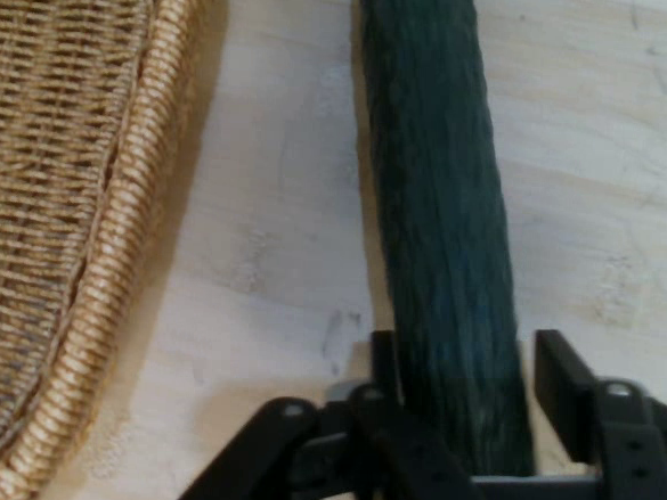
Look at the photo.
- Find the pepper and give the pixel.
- I can't find the pepper in this picture.
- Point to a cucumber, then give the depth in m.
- x=437, y=204, 0.171 m
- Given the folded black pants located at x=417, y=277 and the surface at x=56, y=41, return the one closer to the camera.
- The camera can't see the folded black pants from here.
